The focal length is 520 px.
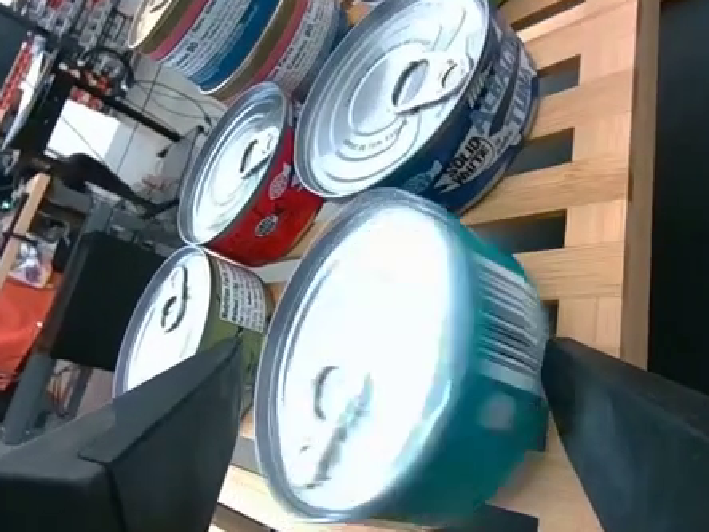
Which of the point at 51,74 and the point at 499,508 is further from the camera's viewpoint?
the point at 51,74

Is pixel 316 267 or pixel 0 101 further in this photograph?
pixel 0 101

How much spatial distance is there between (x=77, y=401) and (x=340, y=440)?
3.228m

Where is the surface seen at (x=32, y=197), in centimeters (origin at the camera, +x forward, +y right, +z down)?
(238.4, -150.4, -32.0)

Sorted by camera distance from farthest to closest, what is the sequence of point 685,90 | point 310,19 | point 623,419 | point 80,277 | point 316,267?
1. point 80,277
2. point 685,90
3. point 310,19
4. point 316,267
5. point 623,419

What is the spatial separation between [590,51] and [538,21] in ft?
0.107

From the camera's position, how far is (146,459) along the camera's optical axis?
0.064m

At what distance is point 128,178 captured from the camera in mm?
3664

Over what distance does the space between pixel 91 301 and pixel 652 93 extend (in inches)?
96.73

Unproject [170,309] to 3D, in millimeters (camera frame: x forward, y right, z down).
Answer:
(237, -85, 20)

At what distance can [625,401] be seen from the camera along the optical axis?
8.0 cm

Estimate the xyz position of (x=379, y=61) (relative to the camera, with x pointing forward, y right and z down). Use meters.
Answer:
(0.184, 0.009, -0.073)

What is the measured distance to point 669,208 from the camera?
0.294 m

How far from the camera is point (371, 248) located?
0.140 meters

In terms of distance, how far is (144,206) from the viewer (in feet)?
10.249

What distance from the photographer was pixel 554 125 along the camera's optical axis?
0.519ft

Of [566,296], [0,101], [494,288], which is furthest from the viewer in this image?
[0,101]

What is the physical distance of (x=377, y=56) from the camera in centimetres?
18.6

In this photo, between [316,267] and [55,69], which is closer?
[316,267]

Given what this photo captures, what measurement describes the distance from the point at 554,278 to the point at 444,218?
0.129ft

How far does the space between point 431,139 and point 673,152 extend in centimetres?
23.3

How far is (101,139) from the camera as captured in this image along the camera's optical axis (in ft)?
11.866
